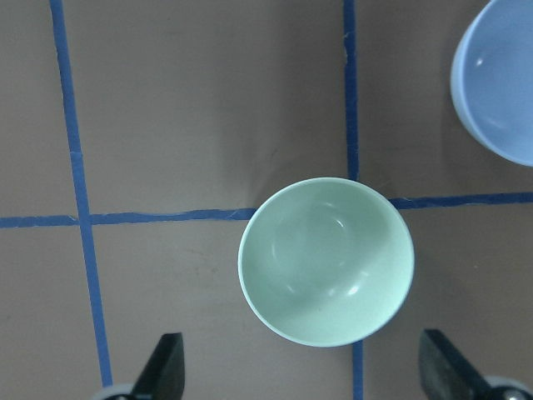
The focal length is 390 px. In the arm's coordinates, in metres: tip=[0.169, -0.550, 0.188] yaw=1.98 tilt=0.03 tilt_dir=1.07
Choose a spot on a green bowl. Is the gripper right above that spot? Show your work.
Green bowl: pixel (326, 254)
Where the gripper would land: (280, 240)
Error right in the picture ≈ 0.041 m
Error up in the picture ≈ -0.016 m
Picture right, in the arm's axes = (cos(yaw), sin(yaw)) = (cos(1.98), sin(1.98)) = (-0.398, 0.917)
Picture up, in the arm's axes = (-sin(yaw), cos(yaw)) = (-0.917, -0.398)
Move = error right × picture right + error up × picture up = 0.041 × (-0.398, 0.917) + (-0.016) × (-0.917, -0.398) = (-0.002, 0.044) m
New position = tip + move = (0.169, -0.550) + (-0.002, 0.044) = (0.167, -0.506) m
Distance to move = √((-0.002)² + 0.044²) = 0.044 m
Lined up (within 0.02 m)? 0.044 ≥ 0.02, so no
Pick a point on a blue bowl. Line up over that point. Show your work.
Blue bowl: pixel (493, 62)
Where the gripper would land: (280, 240)
Error right in the picture ≈ 0.176 m
Error up in the picture ≈ 0.144 m
Picture right, in the arm's axes = (cos(yaw), sin(yaw)) = (cos(1.98), sin(1.98)) = (-0.398, 0.917)
Picture up, in the arm's axes = (-sin(yaw), cos(yaw)) = (-0.917, -0.398)
Move = error right × picture right + error up × picture up = 0.176 × (-0.398, 0.917) + 0.144 × (-0.917, -0.398) = (-0.202, 0.104) m
New position = tip + move = (0.169, -0.550) + (-0.202, 0.104) = (-0.033, -0.446) m
Distance to move = √((-0.202)² + 0.104²) = 0.227 m
Lined up to begin with (within 0.02 m)? 0.227 ≥ 0.02, so no
